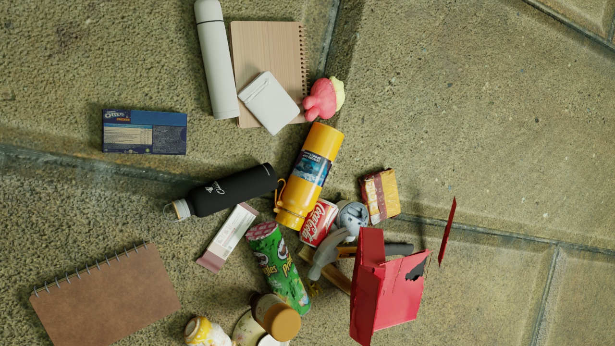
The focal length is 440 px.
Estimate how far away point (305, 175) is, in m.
0.929
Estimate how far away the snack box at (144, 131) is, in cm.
82.5
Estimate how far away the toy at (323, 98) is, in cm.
95.9
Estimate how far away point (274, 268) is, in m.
0.930
